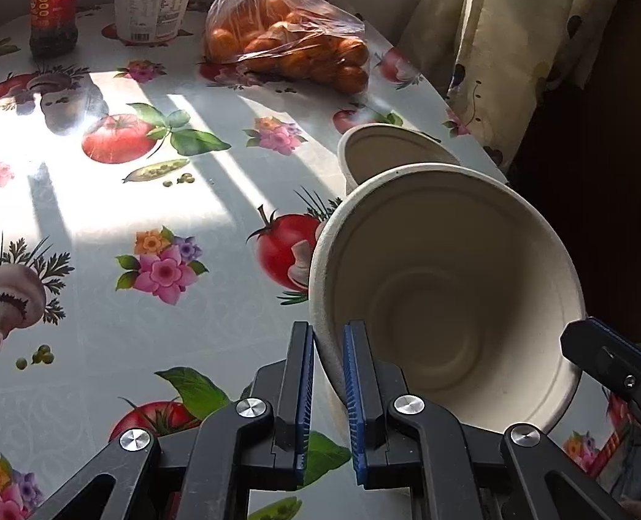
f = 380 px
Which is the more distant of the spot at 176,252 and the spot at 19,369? spot at 176,252
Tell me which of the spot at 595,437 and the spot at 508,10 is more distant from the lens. spot at 508,10
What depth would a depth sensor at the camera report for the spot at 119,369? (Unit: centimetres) 18
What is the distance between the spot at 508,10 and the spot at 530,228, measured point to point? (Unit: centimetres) 48
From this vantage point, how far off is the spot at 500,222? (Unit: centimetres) 17
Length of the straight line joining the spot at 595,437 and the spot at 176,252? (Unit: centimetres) 37
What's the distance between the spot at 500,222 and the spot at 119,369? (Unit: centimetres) 22
